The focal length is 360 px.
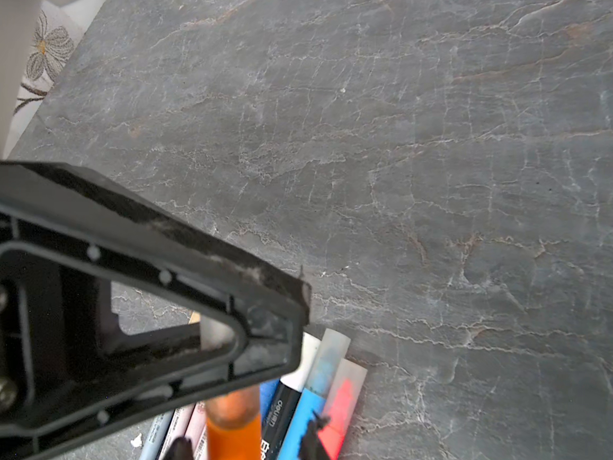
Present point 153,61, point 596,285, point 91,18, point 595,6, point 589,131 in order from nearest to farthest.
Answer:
point 596,285 → point 589,131 → point 595,6 → point 153,61 → point 91,18

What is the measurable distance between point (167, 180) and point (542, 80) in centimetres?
29.5

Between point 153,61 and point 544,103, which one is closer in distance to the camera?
point 544,103

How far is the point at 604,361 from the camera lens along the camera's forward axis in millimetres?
189

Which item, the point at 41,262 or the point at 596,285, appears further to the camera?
the point at 596,285

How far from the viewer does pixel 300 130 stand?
1.023ft

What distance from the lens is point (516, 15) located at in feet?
0.944

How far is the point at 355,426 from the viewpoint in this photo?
0.671ft

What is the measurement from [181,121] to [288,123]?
13.2cm

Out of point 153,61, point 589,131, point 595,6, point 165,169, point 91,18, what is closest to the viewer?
point 589,131

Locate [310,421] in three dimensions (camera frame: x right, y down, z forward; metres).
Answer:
(0.001, 0.098, 0.195)

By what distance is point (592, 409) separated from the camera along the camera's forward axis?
183mm

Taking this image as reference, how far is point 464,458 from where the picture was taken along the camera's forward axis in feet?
0.611

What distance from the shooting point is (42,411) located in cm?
7.2

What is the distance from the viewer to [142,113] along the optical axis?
408 mm

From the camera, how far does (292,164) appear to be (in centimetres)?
30.0

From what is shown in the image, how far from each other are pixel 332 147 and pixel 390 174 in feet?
0.169

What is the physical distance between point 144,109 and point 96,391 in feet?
1.312

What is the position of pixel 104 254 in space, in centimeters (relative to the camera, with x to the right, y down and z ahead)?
(-4.4, 0.5, 7.1)

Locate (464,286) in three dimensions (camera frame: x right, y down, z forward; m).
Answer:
(0.085, 0.031, 0.221)

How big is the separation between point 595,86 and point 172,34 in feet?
1.393

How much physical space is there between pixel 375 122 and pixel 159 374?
0.248 metres

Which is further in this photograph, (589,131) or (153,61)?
(153,61)
